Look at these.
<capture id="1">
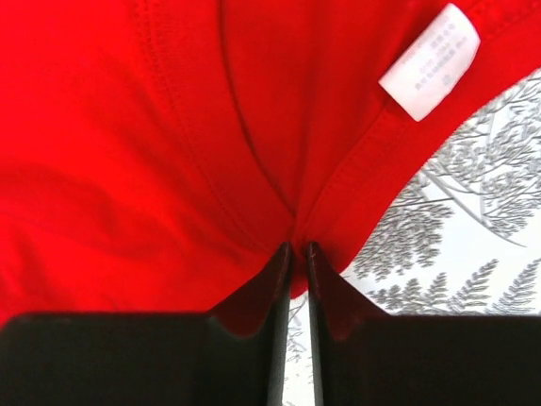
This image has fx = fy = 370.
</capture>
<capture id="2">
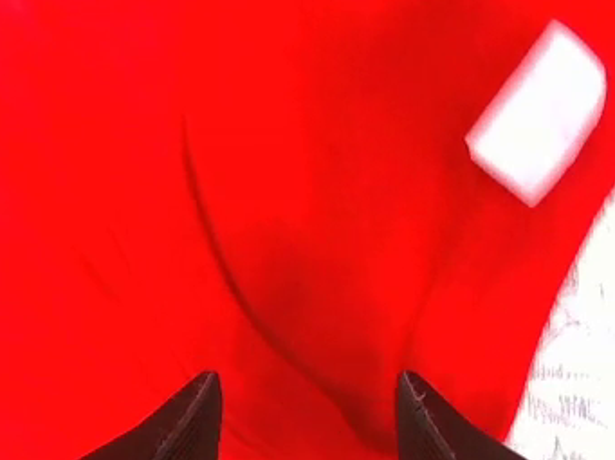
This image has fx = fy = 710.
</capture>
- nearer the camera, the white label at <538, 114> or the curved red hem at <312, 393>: the white label
